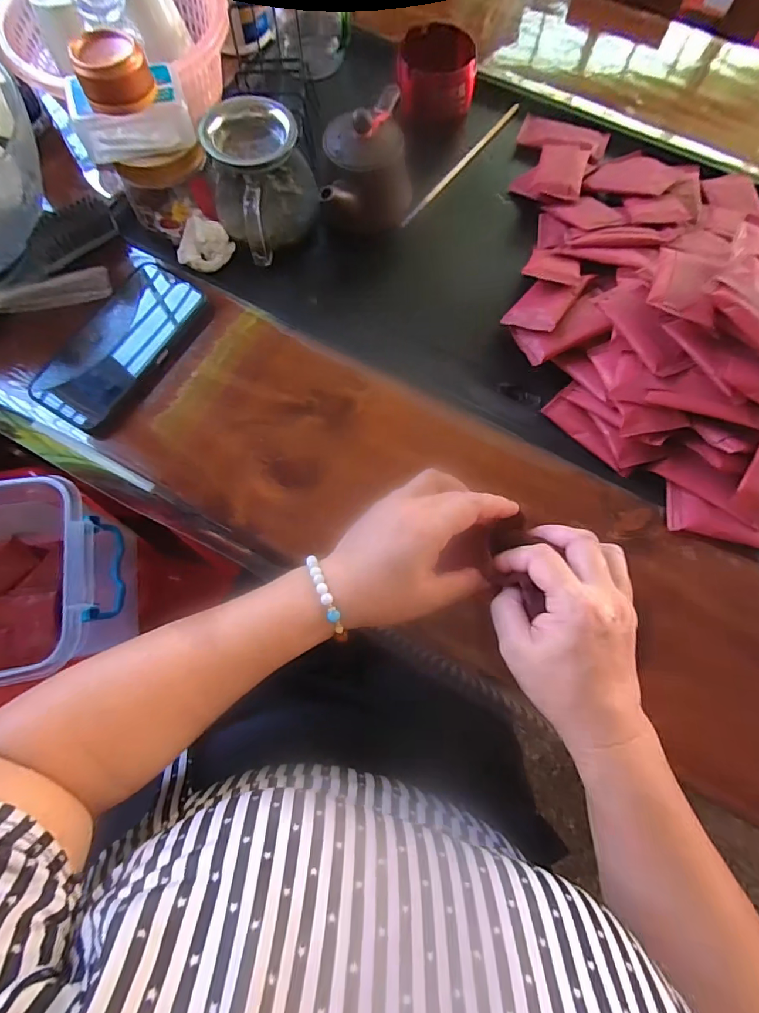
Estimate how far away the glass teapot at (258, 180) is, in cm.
39.9
